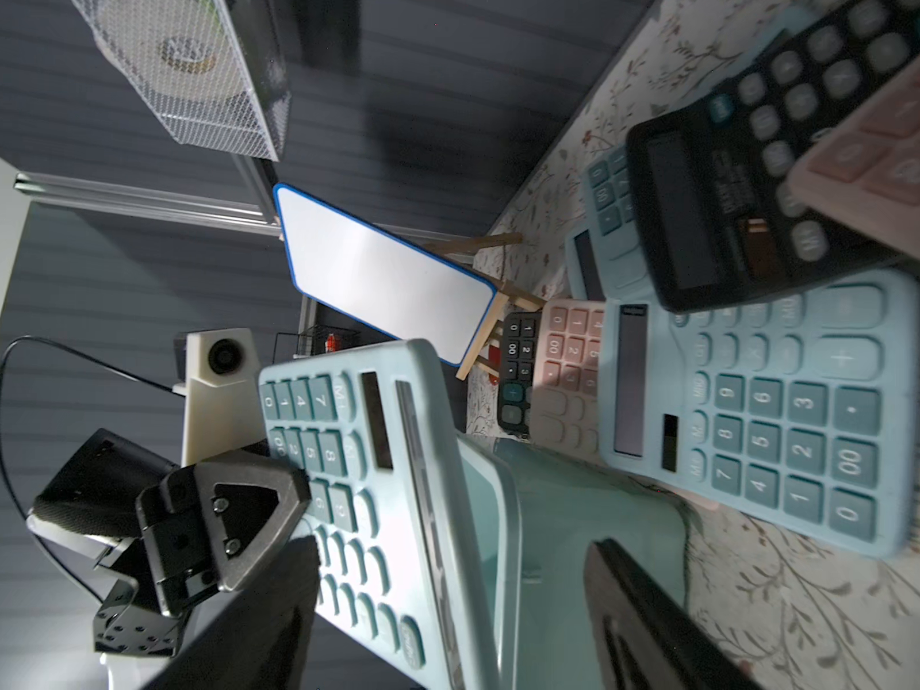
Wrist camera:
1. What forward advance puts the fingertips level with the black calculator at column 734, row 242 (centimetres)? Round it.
~13 centimetres.
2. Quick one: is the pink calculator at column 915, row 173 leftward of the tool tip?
No.
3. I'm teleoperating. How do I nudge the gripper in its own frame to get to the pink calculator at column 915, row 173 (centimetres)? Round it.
14 centimetres to the right / 8 centimetres up / 7 centimetres forward.
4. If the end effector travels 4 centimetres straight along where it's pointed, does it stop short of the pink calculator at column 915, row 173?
Yes.
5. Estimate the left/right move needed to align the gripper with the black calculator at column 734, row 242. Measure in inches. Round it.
5 inches to the right.
